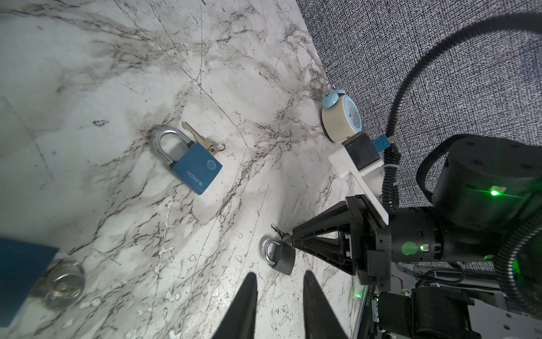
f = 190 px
Operator: Quick check: width of the blue padlock seen at <196, 168> in inches? Reply in plain English.
Robot: I'd say 1.3 in.
Operator: Which is the far one, the blue padlock seen at <196, 168> or the black padlock seen at <283, 260>? Reply in plain English.
Robot: The black padlock is the farther one.
Operator: Find the real distance, not the image one, between the black padlock seen at <283, 260> and the blue padlock seen at <196, 168>. (Unit: inches) Reply in plain English.
Robot: 5.7 in or so.
